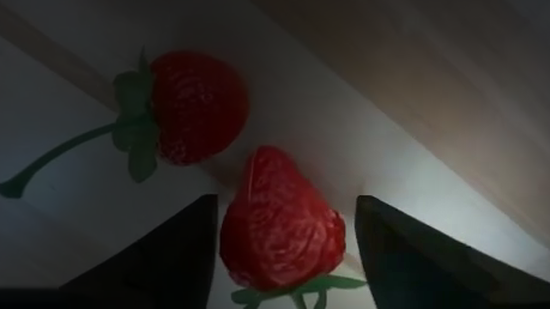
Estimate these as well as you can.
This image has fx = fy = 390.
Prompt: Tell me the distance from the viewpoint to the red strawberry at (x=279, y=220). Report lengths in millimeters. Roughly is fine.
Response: 89 millimetres

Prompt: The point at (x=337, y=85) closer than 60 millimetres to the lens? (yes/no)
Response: no

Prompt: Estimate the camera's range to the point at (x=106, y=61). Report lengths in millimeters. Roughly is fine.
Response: 93 millimetres

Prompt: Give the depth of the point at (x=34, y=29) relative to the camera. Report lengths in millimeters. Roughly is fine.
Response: 89 millimetres

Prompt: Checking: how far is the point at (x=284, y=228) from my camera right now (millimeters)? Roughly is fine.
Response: 89 millimetres

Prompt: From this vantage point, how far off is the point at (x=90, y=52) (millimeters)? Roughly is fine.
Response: 91 millimetres

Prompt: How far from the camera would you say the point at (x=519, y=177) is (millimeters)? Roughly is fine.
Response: 109 millimetres

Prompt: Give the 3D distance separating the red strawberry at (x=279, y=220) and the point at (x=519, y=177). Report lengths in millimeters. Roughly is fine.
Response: 68 millimetres

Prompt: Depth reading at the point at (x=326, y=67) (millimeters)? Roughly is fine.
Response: 94 millimetres

